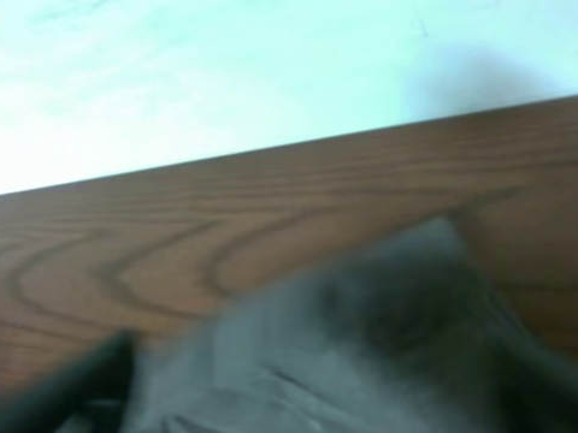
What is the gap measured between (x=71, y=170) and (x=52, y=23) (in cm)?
16.0

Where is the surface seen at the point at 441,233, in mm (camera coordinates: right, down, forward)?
(89, 10, 223)

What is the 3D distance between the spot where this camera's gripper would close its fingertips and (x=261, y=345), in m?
0.14

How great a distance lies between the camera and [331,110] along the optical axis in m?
0.26

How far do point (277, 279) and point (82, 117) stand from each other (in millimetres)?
195

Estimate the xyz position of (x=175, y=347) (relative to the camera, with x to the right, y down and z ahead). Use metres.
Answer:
(-0.073, 0.084, 0.255)

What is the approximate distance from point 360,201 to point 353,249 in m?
0.04

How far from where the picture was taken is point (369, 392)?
0.19 metres

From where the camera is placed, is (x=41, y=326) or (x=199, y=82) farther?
(x=41, y=326)

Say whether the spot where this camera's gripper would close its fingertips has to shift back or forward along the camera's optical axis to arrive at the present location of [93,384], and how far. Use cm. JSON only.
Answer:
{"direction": "back", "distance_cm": 2.0}

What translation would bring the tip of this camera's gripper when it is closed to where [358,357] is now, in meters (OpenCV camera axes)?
(0.032, 0.040, 0.109)

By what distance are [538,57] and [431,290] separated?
0.14 meters

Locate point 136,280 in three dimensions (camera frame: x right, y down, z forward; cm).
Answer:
(-11.3, 4.8, 29.8)

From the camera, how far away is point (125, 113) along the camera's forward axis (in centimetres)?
29.3

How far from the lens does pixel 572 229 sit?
0.20 m

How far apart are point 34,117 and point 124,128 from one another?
0.232 ft

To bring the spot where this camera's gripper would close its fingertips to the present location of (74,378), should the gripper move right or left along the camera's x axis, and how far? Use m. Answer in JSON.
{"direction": "left", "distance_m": 0.043}

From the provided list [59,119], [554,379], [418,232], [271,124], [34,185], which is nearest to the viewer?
[554,379]

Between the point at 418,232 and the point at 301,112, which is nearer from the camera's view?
the point at 418,232

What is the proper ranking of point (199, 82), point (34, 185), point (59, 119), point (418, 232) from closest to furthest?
point (418, 232) → point (199, 82) → point (59, 119) → point (34, 185)

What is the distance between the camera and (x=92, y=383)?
0.07 meters

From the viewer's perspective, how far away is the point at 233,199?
11.91 inches

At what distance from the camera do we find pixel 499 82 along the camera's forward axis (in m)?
0.23

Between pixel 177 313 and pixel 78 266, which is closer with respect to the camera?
pixel 177 313

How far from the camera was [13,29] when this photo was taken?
0.24m

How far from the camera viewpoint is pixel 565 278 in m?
0.19

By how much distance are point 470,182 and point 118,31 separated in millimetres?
229
